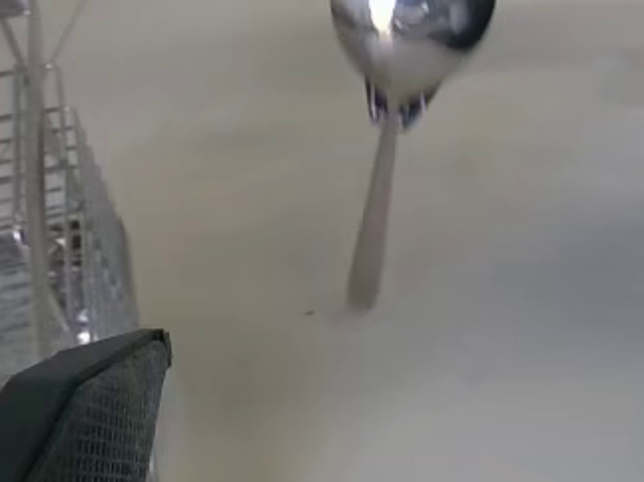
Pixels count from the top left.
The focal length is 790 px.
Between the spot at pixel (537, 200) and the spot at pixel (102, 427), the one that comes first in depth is the spot at pixel (102, 427).
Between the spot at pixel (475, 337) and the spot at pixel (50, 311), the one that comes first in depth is the spot at pixel (50, 311).
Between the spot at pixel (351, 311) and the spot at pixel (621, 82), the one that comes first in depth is the spot at pixel (351, 311).
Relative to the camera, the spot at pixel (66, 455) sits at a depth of 7.1 centimeters.
